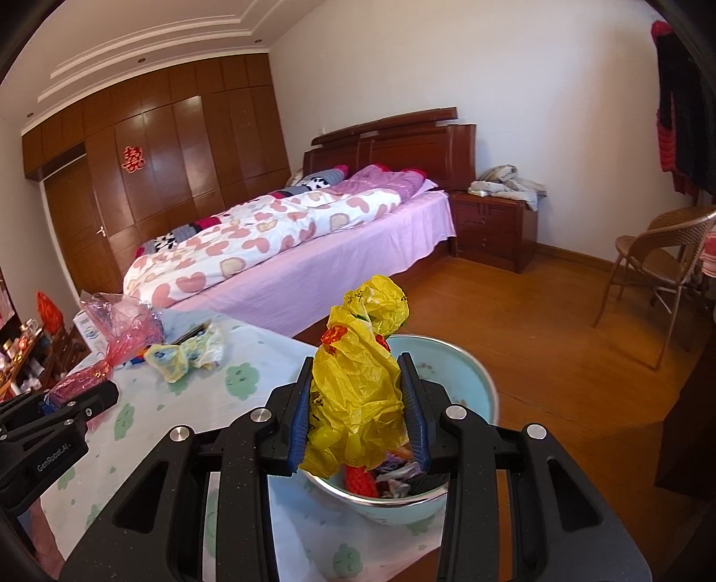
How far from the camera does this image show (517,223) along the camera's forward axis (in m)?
1.405

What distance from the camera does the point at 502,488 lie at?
0.553m

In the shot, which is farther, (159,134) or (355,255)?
(159,134)

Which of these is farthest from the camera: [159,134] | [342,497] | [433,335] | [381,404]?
[159,134]

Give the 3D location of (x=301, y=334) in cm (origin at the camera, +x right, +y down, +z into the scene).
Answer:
(-23.9, 18.1, 121.8)

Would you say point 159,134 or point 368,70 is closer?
point 368,70

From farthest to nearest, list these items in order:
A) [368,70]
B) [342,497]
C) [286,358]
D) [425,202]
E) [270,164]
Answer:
1. [270,164]
2. [368,70]
3. [425,202]
4. [286,358]
5. [342,497]

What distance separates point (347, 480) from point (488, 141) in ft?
6.951

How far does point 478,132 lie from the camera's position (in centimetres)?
163.7

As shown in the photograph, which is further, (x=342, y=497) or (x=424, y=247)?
(x=424, y=247)

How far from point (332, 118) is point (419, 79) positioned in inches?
47.89

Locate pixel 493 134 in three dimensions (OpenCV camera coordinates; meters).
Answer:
(0.994, -1.138, 1.556)

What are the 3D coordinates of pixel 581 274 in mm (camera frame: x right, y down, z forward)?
(1502, -127, 1378)

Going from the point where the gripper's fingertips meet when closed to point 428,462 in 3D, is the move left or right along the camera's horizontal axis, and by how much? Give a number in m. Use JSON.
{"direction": "right", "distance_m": 0.019}

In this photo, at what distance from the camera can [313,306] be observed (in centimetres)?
122.7

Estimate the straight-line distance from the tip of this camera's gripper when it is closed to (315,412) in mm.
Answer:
39

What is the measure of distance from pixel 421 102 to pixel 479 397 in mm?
2334

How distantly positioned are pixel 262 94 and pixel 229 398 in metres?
4.146

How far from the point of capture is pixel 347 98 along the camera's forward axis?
235.1 cm

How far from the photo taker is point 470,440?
63 millimetres

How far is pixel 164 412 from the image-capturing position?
27.1cm

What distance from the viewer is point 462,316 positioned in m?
1.320

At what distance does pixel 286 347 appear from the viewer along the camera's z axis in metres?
0.410

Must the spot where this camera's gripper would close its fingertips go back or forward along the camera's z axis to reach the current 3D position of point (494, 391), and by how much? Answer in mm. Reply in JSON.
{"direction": "forward", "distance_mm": 115}

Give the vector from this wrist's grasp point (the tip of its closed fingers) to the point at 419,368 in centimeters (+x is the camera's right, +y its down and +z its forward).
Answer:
(8.8, 6.6, 23.4)

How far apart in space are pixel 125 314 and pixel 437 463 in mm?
222

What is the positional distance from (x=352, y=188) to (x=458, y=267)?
2.940 feet
